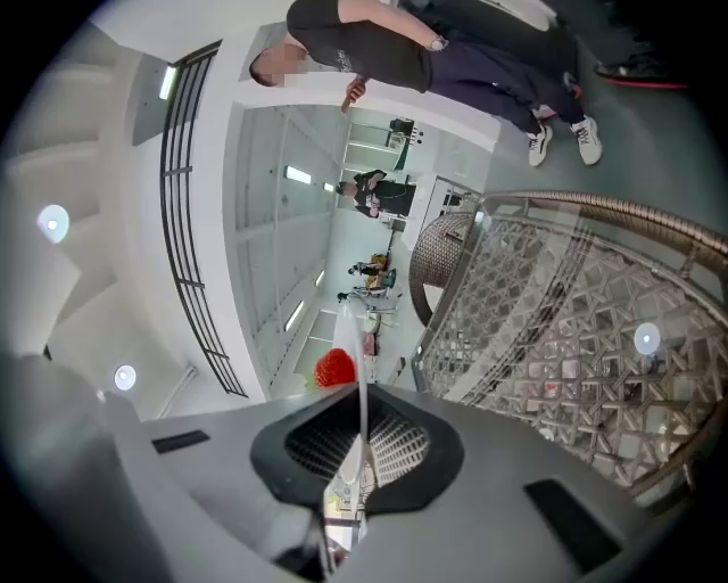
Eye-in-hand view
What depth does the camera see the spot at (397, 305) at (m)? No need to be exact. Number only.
4.23
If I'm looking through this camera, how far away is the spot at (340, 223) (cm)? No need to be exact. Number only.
538
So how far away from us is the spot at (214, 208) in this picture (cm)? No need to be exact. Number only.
121
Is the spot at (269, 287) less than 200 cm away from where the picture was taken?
No
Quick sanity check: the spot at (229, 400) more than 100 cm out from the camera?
Yes
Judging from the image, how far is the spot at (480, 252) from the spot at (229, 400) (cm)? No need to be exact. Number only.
486
